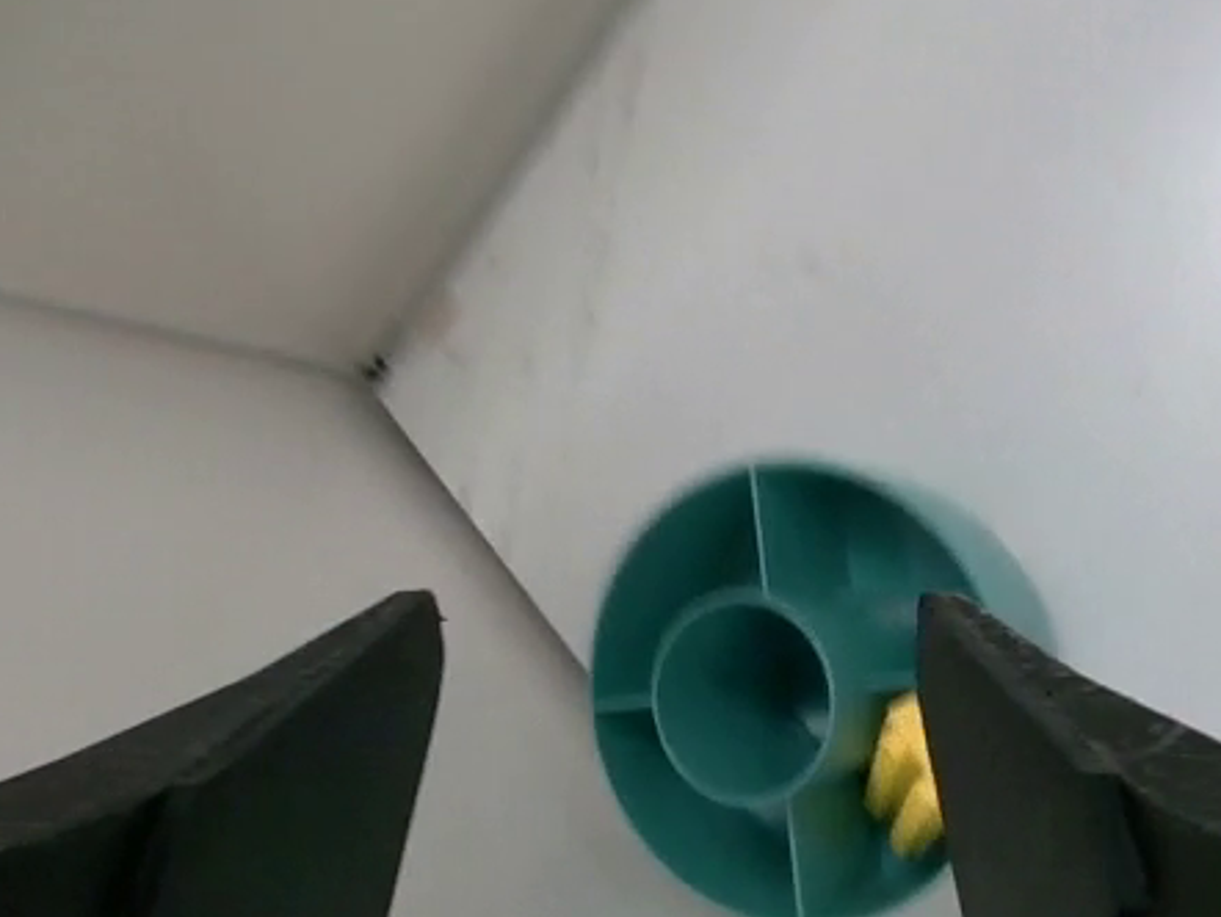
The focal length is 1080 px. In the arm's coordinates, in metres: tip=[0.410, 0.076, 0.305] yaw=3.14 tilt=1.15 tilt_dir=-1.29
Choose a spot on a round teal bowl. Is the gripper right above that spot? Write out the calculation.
Round teal bowl: pixel (763, 603)
Spot straight below the gripper: (1115, 659)
Gap right in the image ≈ -0.072 m
Gap up in the image ≈ 0.016 m
Image right, in the arm's axes = (cos(yaw), sin(yaw)) = (cos(3.14), sin(3.14)) = (-1.000, 0.002)
Image up, in the arm's axes = (-sin(yaw), cos(yaw)) = (-0.002, -1.000)
Move = gap right × image right + gap up × image up = -0.072 × (-1.000, 0.002) + 0.016 × (-0.002, -1.000) = (0.072, -0.016) m
New position = tip + move = (0.410, 0.076) + (0.072, -0.016) = (0.482, 0.060) m
Distance to move = √(0.072² + (-0.016)²) = 0.074 m
Lined up (within 0.02 m)? 0.074 ≥ 0.02, so no
